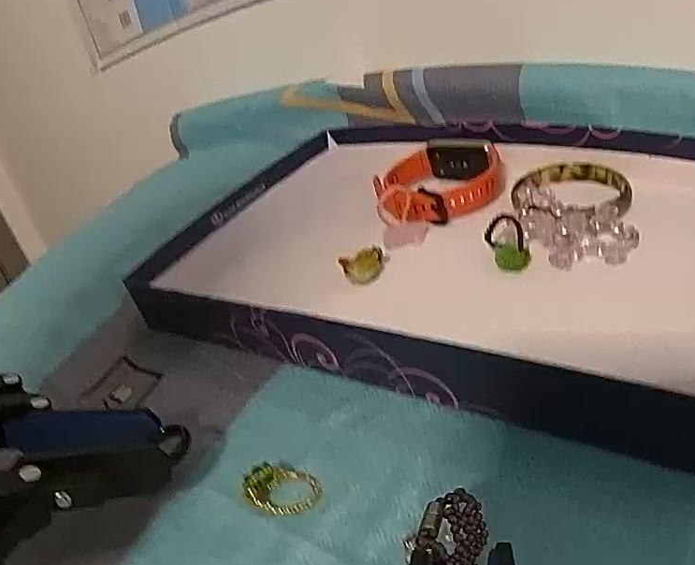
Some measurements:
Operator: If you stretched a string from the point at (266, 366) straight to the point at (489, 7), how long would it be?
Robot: About 12.0 inches
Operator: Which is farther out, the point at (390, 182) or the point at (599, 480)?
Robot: The point at (390, 182)
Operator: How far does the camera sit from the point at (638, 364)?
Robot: About 6.9 inches
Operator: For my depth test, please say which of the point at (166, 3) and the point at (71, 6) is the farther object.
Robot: The point at (71, 6)
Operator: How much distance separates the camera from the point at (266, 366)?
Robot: About 9.6 inches
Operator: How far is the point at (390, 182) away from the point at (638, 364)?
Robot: About 7.4 inches
